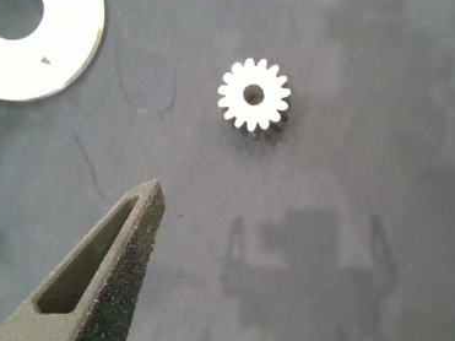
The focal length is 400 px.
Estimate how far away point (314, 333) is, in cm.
30.6
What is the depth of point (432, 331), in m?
0.301
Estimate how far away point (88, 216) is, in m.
0.314
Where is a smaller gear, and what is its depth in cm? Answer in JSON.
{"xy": [254, 92], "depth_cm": 29.0}
